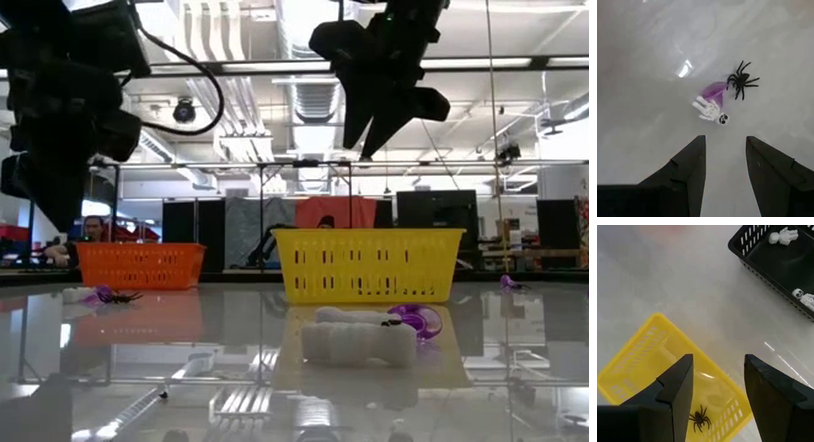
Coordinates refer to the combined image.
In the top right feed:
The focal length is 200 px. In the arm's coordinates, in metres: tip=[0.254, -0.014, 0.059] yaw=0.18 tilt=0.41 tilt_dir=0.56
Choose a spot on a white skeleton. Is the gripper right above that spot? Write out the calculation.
White skeleton: at (710, 109)
Spot straight below the gripper: (692, 119)
Offset right in the picture ~ 0.015 m
Offset up in the picture ~ 0.006 m
Picture right, in the arm's axes = (cos(yaw), sin(yaw)) = (cos(0.18), sin(0.18)) = (0.984, 0.179)
Picture up, in the arm's axes = (-sin(yaw), cos(yaw)) = (-0.179, 0.984)
Move = offset right * picture right + offset up * picture up = 0.015 * (0.984, 0.179) + 0.006 * (-0.179, 0.984) = (0.014, 0.009) m
New position = tip + move = (0.254, -0.014) + (0.014, 0.009) = (0.268, -0.005) m
Length of the move = sqrt(0.014**2 + 0.009**2) = 0.017 m
Lined up (within 0.02 m)? 0.017 < 0.02, so yes
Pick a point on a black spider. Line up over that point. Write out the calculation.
Black spider: at (742, 79)
Spot straight below the gripper: (692, 119)
Offset right in the picture ~ 0.046 m
Offset up in the picture ~ 0.032 m
Picture right, in the arm's axes = (cos(yaw), sin(yaw)) = (cos(0.18), sin(0.18)) = (0.984, 0.179)
Picture up, in the arm's axes = (-sin(yaw), cos(yaw)) = (-0.179, 0.984)
Move = offset right * picture right + offset up * picture up = 0.046 * (0.984, 0.179) + 0.032 * (-0.179, 0.984) = (0.040, 0.040) m
New position = tip + move = (0.254, -0.014) + (0.040, 0.040) = (0.294, 0.026) m
Length of the move = sqrt(0.040**2 + 0.040**2) = 0.057 m
Lined up before moving (within 0.02 m)? 0.057 >= 0.02, so no
